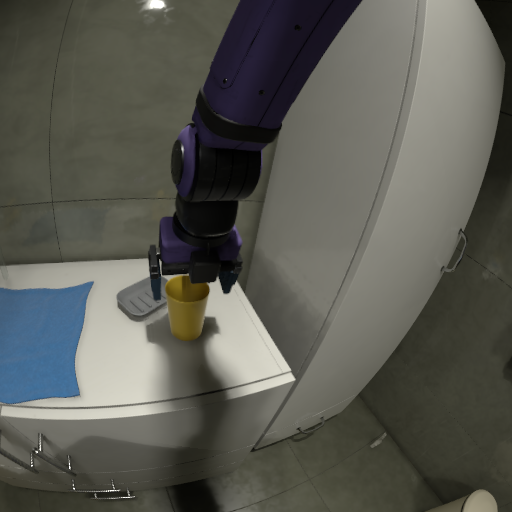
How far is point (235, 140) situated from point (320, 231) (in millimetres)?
337

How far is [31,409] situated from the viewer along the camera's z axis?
8.12 inches

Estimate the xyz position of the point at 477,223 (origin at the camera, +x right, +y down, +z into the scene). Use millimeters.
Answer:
(854, -125, 687)

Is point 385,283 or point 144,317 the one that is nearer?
point 144,317

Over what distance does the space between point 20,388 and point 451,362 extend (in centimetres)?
134.9

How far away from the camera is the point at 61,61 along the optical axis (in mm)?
285

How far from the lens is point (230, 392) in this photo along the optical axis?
0.345 metres

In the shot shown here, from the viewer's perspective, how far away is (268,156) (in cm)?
60.9

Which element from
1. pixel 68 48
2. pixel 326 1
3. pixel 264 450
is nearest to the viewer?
pixel 326 1

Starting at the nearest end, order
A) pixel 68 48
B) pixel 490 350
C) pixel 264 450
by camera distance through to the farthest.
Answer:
pixel 68 48 → pixel 490 350 → pixel 264 450

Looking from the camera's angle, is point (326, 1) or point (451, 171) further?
point (451, 171)

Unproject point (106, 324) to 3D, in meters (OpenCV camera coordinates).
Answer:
(-0.279, 0.128, 0.396)

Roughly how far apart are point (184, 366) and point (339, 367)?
44.7cm

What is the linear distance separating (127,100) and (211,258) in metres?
0.417

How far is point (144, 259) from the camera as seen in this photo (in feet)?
1.991

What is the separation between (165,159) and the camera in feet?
1.672

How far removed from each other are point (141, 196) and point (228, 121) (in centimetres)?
45.1

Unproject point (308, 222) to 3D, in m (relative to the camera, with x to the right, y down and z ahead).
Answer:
(0.109, -0.070, 0.507)

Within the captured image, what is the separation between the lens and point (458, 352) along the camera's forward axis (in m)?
0.747

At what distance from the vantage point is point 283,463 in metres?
0.859

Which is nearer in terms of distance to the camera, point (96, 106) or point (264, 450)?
point (96, 106)

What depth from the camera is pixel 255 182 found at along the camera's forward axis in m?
0.226

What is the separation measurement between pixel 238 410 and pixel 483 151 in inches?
32.85
